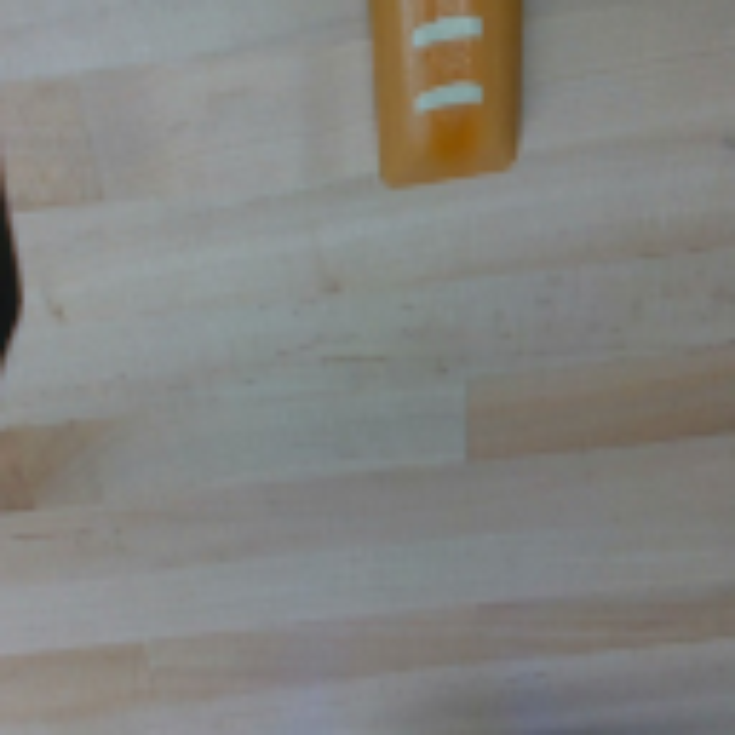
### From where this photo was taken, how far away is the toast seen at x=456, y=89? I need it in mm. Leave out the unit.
216

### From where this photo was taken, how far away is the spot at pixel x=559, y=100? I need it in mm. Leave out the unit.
248

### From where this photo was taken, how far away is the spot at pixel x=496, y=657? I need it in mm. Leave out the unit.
382

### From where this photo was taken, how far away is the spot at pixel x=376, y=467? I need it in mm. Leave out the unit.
322

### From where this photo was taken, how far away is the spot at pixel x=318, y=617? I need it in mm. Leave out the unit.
366

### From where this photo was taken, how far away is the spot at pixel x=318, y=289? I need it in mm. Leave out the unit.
280

